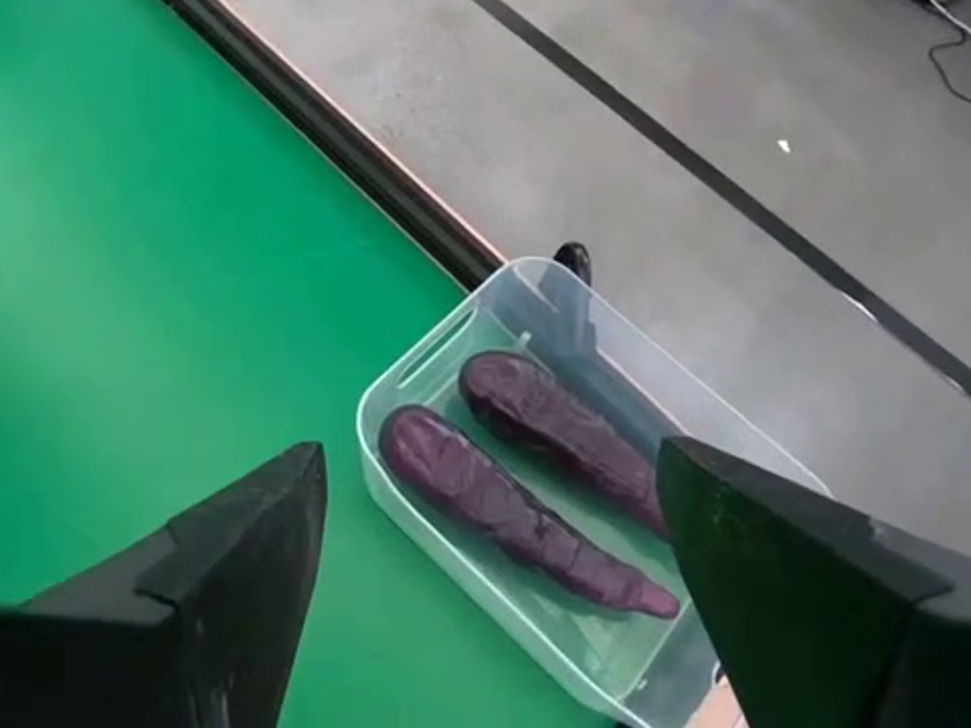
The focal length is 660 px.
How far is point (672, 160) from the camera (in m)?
1.633
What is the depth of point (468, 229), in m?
0.411
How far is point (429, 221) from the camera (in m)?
0.412
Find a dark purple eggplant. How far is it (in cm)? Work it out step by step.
Location: (435, 462)
Opposite edges: (386, 421), (629, 610)
Span in the image = √((629 − 386)² + (610 − 421)²) = 308 px
Actual span ≈ 14.6 cm
Depth = focal length × actual span ÷ span in the image = 660 × 14.6 ÷ 308 = 31.3 cm
